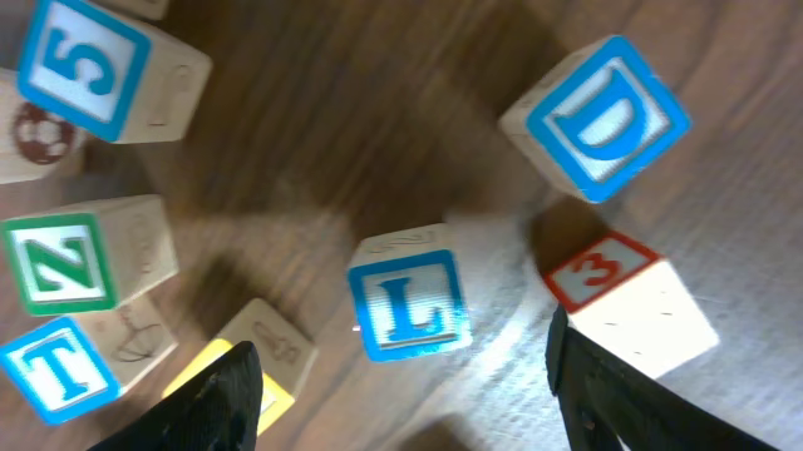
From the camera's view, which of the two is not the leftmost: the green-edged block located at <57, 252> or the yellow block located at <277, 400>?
the yellow block
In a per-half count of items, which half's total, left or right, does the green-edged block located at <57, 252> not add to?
right
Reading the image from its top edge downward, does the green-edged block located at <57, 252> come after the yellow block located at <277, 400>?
no
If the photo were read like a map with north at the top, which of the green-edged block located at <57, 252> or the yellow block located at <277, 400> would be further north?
the green-edged block
